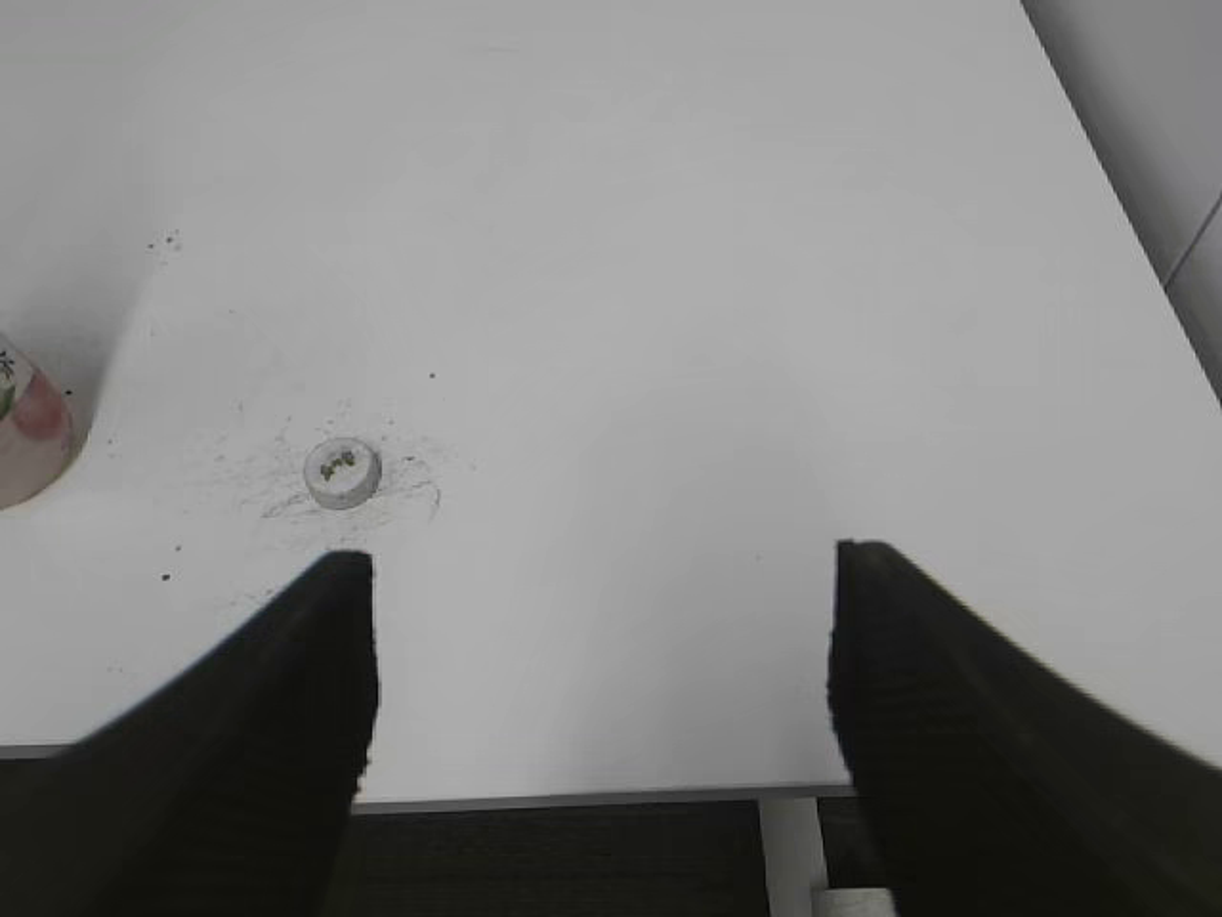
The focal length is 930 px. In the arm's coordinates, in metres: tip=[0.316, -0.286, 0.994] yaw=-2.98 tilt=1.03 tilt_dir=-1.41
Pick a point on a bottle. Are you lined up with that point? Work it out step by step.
Bottle: at (35, 421)
Spot straight below the gripper: (596, 894)
Error right in the picture ≈ -0.224 m
Error up in the picture ≈ 0.172 m
Picture right, in the arm's axes = (cos(yaw), sin(yaw)) = (cos(-2.98), sin(-2.98)) = (-0.987, -0.161)
Picture up, in the arm's axes = (-sin(yaw), cos(yaw)) = (0.161, -0.987)
Move = error right · picture right + error up · picture up = -0.224 · (-0.987, -0.161) + 0.172 · (0.161, -0.987) = (0.249, -0.134) m
Goal = tip + move = (0.316, -0.286) + (0.249, -0.134) = (0.565, -0.420) m
Length of the move = √(0.249² + (-0.134)²) = 0.283 m
Lined up (within 0.02 m)? 0.283 ≥ 0.02, so no
